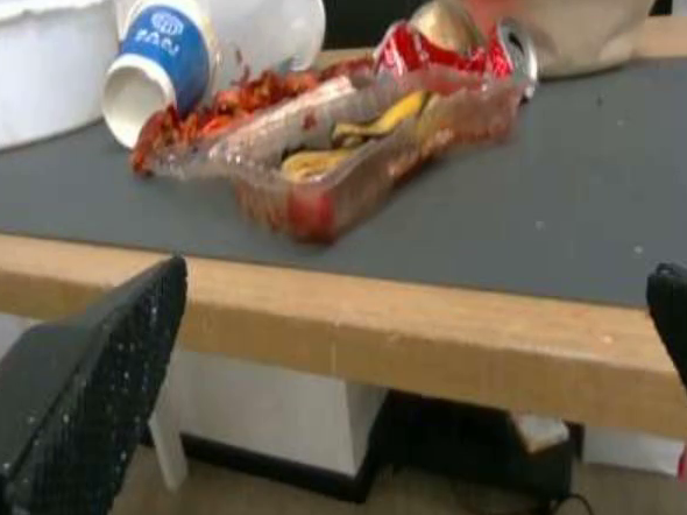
Guess how far point (101,166) is from the lens. (in metres) A rough figure will do.
0.45
Determine the distance from the table seen at (459,344) to point (515,507). (in metres) A rough figure will do.
1.04
Give me the range from the camera to point (388,174). (in metres) A rough figure will do.
0.30
Please identify which of point (4,427) and the table seen at (459,344) is nearest the camera.
point (4,427)
Could you tell me how far apart point (677,216) and point (101,166) really are in metres? A rough figure will do.
0.40
Out of point (396,368) and point (677,216), which one is the farther away?
point (677,216)
Say the depth of point (233,206). (in metres) A rough figure will do.
0.34
